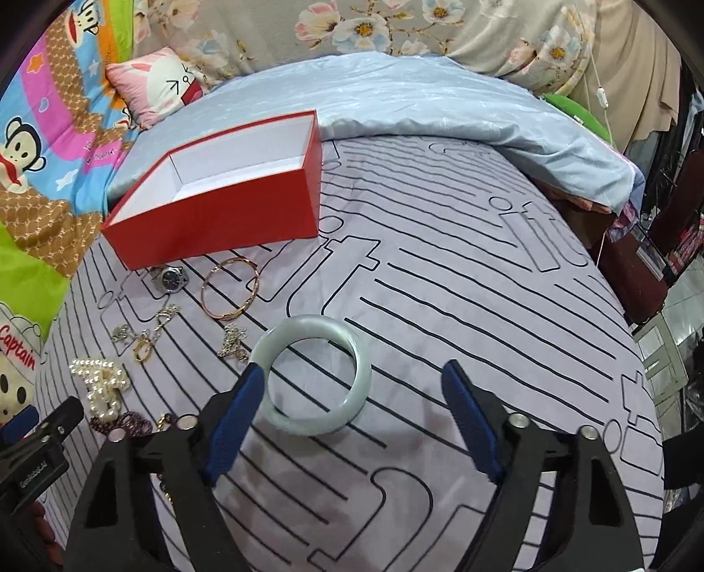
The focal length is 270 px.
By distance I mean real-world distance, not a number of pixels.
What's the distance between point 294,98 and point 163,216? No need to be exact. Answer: The distance is about 44 centimeters.
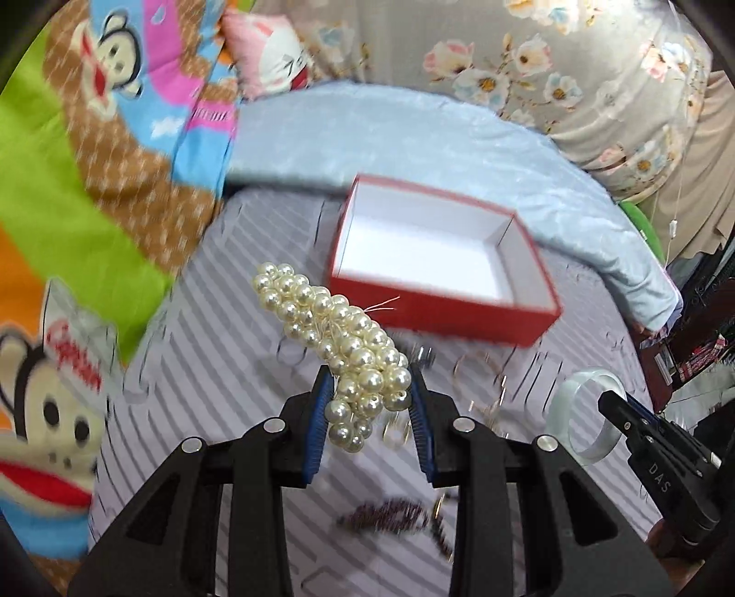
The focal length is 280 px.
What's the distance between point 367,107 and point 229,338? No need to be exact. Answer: The distance is about 76 centimeters.
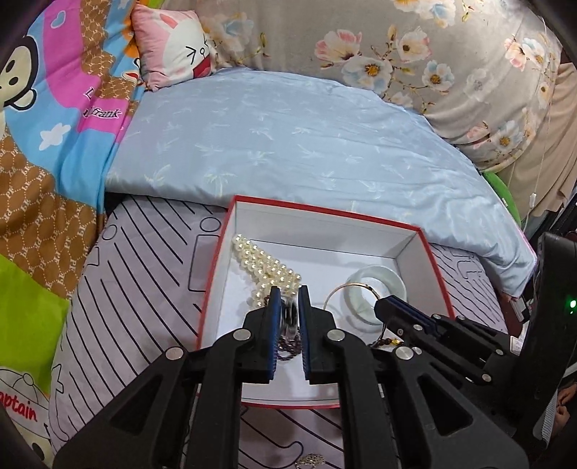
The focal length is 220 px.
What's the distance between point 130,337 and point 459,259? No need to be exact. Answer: The distance is about 50 centimeters.
